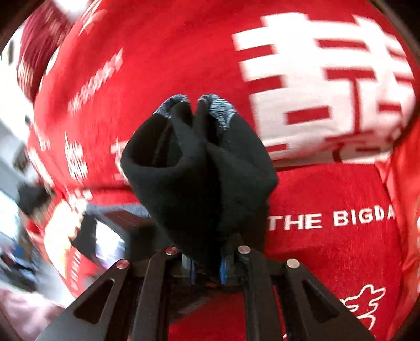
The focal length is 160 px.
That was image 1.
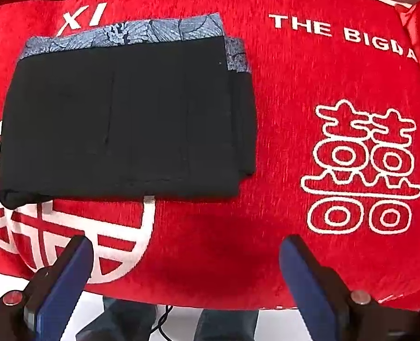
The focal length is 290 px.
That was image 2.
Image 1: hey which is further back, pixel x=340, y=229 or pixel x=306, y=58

Pixel x=340, y=229.

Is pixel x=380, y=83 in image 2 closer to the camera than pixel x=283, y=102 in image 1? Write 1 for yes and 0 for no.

0

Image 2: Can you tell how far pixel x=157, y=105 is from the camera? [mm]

272 millimeters.

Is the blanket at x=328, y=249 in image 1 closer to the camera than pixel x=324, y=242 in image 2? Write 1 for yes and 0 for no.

1

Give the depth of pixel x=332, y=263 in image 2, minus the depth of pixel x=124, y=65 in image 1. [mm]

100 millimeters.

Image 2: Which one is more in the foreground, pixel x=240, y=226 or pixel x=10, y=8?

Pixel x=240, y=226.

